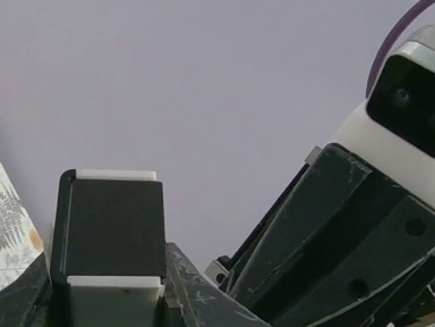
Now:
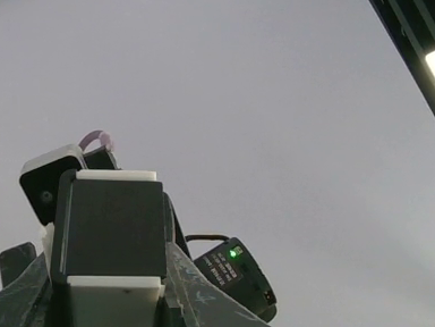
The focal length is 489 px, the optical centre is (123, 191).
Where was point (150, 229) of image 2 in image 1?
on the gripper
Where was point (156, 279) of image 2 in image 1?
on the gripper
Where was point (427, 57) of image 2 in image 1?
out of view
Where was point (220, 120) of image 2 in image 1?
out of view
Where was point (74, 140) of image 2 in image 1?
out of view
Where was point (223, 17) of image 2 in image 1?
out of view
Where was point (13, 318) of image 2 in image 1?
on the gripper
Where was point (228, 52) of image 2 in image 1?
out of view
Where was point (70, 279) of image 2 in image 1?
on the gripper
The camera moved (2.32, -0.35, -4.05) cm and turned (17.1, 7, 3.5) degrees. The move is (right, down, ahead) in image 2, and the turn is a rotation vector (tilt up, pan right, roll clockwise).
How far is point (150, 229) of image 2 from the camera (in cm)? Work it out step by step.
Same point in image 1: it moves with the camera, so can't triangulate
Depth ≈ 10.3 cm
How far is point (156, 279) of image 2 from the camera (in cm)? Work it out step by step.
Same point in image 1: it moves with the camera, so can't triangulate
Depth ≈ 9.7 cm
